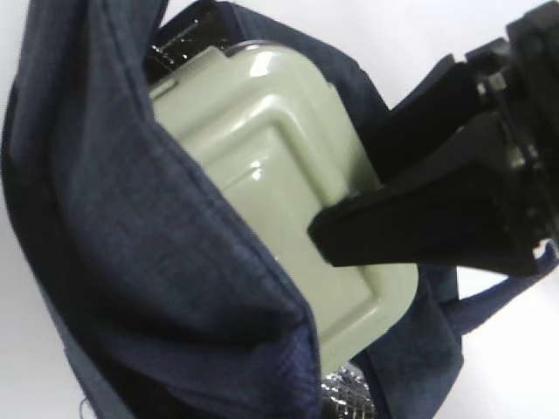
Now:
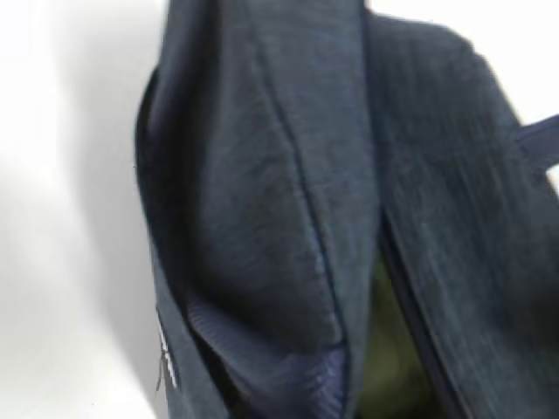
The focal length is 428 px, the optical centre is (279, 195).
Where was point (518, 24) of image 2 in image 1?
out of view
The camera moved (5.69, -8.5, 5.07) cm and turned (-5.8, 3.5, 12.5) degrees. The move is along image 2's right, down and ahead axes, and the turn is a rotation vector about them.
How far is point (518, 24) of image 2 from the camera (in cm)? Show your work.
Match in image 1: out of view, so can't triangulate
Depth ≈ 47.5 cm
